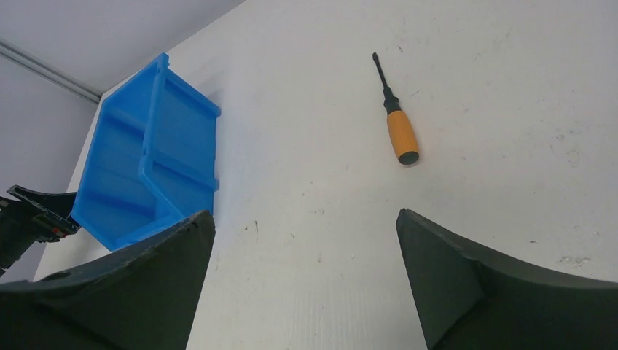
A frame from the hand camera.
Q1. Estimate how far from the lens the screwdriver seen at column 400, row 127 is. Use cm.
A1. ~29.2 cm

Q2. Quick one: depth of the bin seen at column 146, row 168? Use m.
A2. ~0.341 m

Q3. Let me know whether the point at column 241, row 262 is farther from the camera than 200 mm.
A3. yes

